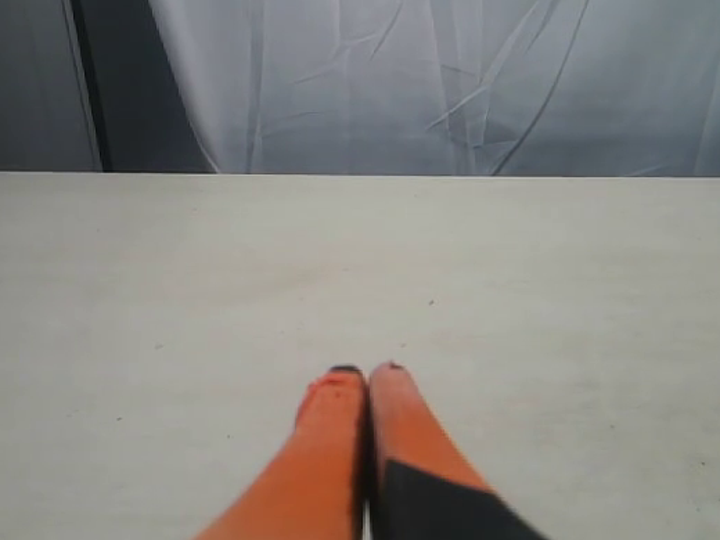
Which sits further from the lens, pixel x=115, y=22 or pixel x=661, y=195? Pixel x=115, y=22.
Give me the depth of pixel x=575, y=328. 18.9 inches.
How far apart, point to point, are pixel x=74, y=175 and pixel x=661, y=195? 23.3 inches.
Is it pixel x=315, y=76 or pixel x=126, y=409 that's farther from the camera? Pixel x=315, y=76.
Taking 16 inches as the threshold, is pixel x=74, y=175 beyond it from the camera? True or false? True.
